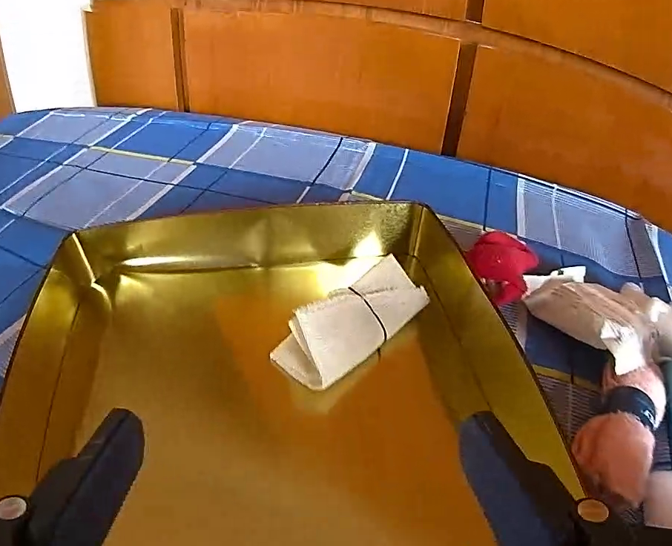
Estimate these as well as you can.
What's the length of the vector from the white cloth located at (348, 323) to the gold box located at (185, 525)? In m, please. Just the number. 0.148
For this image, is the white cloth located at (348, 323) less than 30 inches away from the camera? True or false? true
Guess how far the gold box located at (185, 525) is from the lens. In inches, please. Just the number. 7.6
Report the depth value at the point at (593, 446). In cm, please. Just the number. 20.9
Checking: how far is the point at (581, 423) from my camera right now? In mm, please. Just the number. 251
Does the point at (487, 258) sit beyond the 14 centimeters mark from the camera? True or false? true
